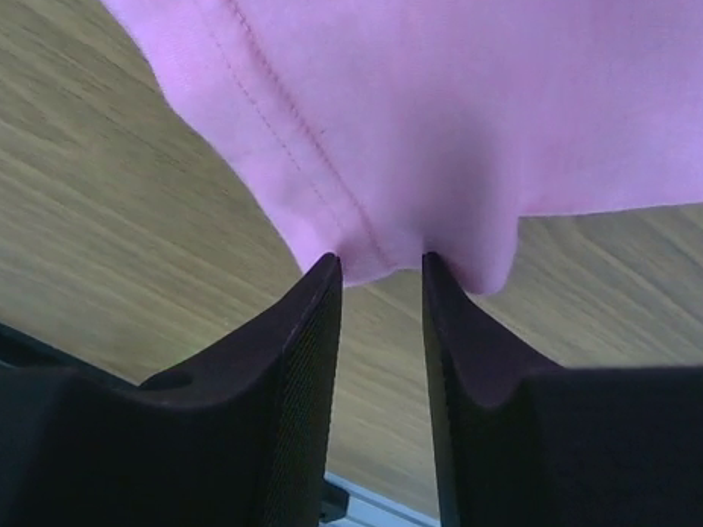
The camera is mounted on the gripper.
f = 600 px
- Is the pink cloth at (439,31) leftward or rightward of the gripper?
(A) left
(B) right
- B
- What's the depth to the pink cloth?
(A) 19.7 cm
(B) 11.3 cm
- B
